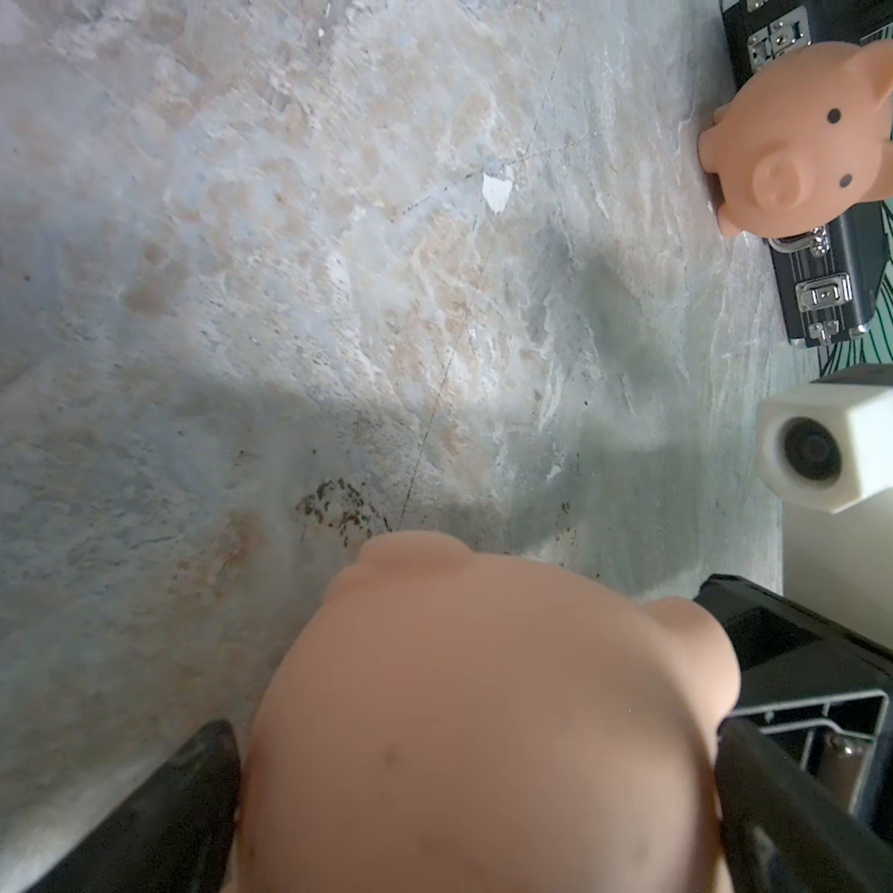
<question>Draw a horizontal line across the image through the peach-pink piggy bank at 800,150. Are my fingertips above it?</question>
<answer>No.</answer>
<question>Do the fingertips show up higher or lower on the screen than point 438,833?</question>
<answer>Higher.</answer>
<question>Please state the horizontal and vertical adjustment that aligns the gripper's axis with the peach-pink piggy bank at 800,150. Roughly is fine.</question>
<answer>0.21 meters right, then 0.11 meters up.</answer>
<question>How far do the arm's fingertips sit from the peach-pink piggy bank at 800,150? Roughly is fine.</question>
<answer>0.38 meters.</answer>
